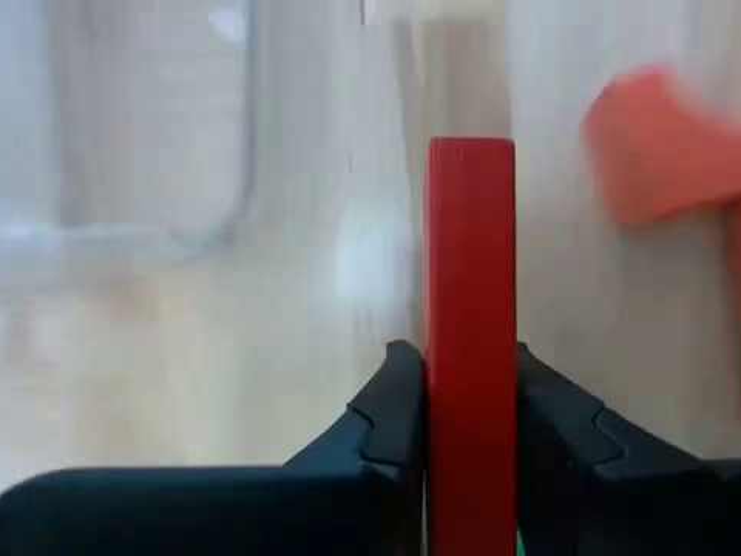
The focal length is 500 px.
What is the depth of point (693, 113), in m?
0.10
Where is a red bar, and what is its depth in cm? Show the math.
Position in the image: (473, 162)
Edge pixels: (426, 346), (514, 346)
Span in pixels = 514 - 426 = 88 px
True span ≈ 1.4 cm
Distance = focal length · true span / span in pixels = 500 · 1.4 / 88 = 8.0 cm
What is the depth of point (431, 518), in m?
0.08
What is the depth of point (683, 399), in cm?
12.6
